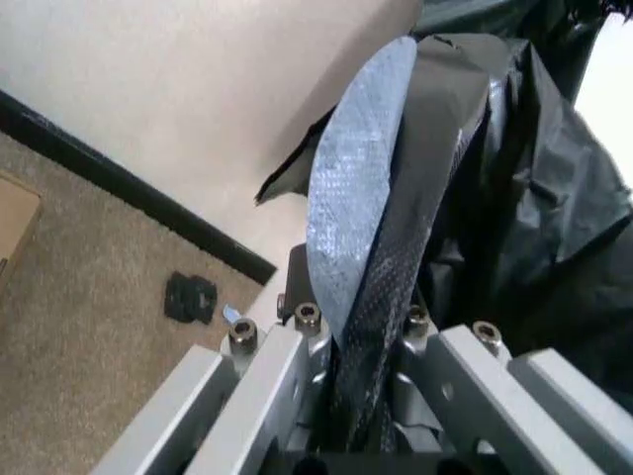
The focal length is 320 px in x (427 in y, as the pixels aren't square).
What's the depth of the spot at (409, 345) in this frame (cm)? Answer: Depth: 9.1 centimeters.
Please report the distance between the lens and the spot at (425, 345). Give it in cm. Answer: It's 9.1 centimeters away.
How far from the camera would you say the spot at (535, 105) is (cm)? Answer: 17.0 centimeters from the camera.
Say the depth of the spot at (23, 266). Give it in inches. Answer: Around 15.2 inches.
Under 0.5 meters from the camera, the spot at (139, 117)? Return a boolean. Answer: true
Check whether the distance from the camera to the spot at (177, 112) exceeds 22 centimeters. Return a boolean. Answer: true
